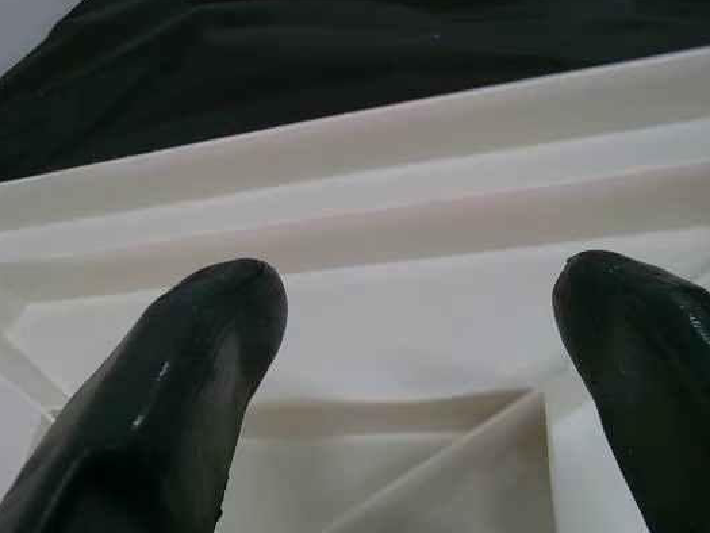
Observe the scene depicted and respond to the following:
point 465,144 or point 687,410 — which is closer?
point 687,410

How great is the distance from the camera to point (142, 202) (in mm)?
228

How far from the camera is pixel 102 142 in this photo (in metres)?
0.28

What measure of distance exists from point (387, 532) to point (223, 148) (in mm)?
149

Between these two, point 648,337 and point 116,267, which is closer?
point 648,337

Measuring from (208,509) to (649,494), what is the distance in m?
0.06

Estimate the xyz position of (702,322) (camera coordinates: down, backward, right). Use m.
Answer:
(0.007, -0.065, 0.042)

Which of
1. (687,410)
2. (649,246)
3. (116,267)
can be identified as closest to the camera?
(687,410)

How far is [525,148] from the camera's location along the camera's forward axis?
0.592 feet

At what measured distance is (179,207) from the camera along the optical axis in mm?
224

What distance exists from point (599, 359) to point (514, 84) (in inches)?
4.66

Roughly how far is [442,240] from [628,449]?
0.11m

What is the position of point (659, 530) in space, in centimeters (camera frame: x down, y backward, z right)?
(3.5, -7.1, 4.0)

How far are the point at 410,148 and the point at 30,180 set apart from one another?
0.16 metres

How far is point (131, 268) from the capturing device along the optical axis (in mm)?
214

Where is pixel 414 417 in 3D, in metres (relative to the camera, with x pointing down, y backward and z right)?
(0.039, -0.141, 0.015)

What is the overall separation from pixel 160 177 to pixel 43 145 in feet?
0.38

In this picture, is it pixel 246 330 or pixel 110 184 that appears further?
pixel 110 184

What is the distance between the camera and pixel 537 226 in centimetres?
16.5

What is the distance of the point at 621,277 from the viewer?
0.08 m

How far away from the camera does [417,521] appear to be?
0.420ft

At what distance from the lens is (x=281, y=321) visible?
10.0 cm

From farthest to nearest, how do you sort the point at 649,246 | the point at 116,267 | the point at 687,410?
the point at 116,267
the point at 649,246
the point at 687,410
